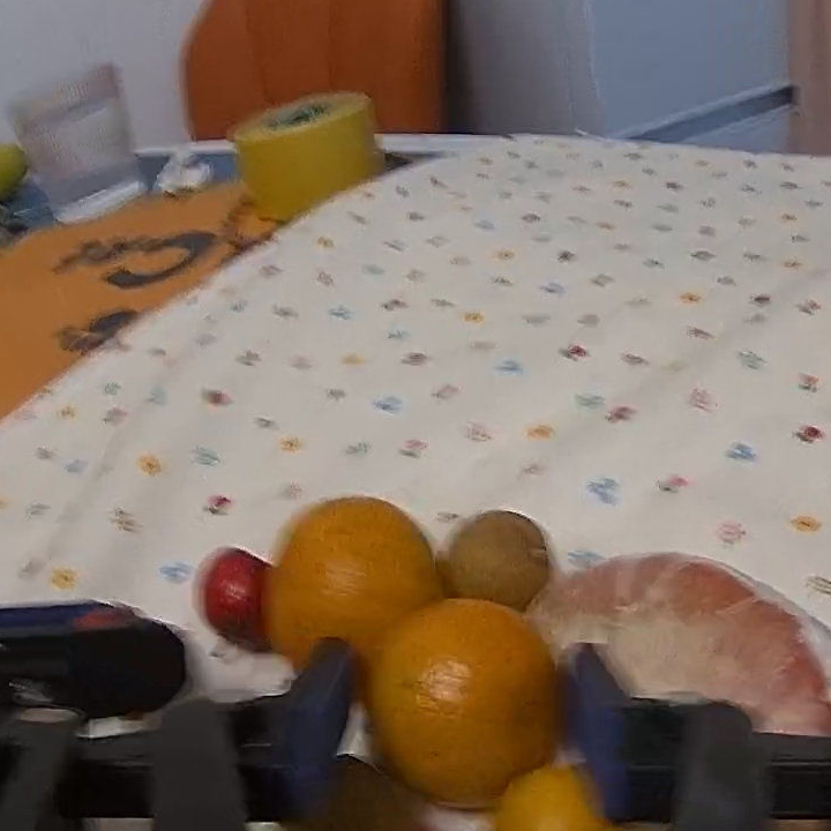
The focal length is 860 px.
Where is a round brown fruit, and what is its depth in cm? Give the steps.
Position in the image: (498, 555)
Edges: (446, 546), (553, 570)
Size in the image = sqrt((553 - 446)^2 + (570 - 546)^2) = 110 px
True size ≈ 2.4 cm
Depth = focal length * true size / size in the image = 860 * 2.4 / 110 = 18.8 cm
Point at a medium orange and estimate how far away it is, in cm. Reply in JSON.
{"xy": [468, 697], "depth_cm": 13.9}
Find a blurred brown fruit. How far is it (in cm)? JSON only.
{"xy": [352, 824], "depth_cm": 14.7}
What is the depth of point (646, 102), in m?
0.902
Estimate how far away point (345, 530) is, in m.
0.180
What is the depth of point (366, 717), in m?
0.156
